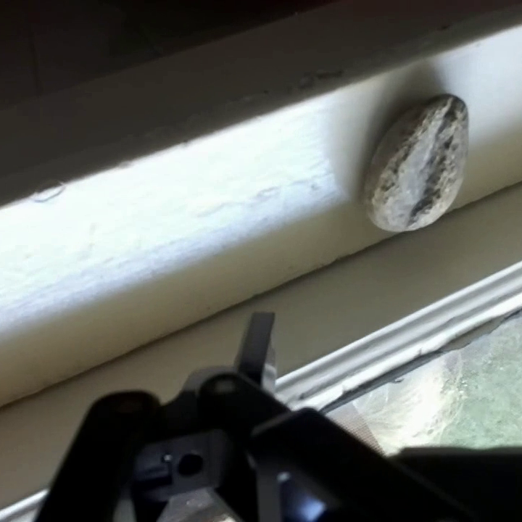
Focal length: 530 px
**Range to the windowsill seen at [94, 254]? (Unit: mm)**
194 millimeters or so.

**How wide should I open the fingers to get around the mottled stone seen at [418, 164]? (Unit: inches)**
It's about 1.5 inches across.

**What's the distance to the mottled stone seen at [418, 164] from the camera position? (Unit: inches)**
Roughly 8.0 inches from the viewpoint.

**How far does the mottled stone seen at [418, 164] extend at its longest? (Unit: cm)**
Maybe 5.8 centimeters.

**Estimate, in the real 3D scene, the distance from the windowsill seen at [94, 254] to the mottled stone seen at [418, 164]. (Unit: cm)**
Estimated: 12.5 centimeters.

